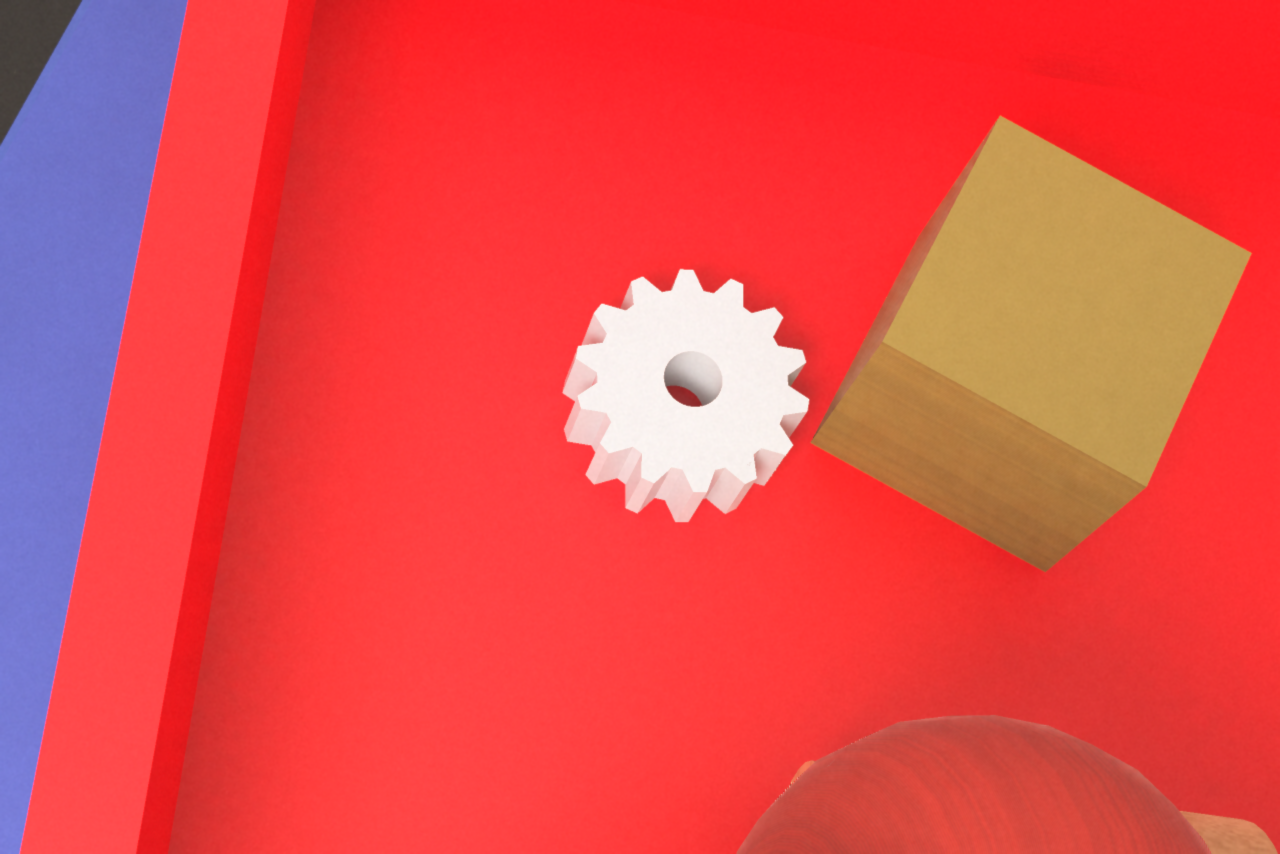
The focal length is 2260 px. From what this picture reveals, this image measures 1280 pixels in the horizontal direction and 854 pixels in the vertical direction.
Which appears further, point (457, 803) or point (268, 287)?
point (268, 287)

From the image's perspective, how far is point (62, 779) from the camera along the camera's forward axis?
264 millimetres

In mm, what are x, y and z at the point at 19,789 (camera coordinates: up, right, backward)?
(-54, -92, -336)

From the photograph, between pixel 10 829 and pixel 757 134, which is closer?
pixel 10 829

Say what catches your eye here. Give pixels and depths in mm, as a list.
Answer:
- block [1033, 348]: 337 mm

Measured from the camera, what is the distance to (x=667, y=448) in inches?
13.87

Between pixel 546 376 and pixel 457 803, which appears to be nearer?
pixel 457 803

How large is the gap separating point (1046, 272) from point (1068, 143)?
0.068 m

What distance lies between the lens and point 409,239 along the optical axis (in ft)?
1.226

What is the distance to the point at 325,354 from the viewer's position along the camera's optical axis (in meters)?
0.364

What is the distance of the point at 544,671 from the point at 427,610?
21 mm

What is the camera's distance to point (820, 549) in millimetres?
367

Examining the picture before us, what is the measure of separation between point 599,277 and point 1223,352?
110mm

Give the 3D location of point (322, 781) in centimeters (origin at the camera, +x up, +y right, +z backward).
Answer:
(-5.3, -4.8, -34.1)

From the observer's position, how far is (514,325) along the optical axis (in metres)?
0.372

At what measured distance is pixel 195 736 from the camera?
1.114 feet

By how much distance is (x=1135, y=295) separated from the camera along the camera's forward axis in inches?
13.49

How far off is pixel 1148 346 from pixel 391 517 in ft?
0.393
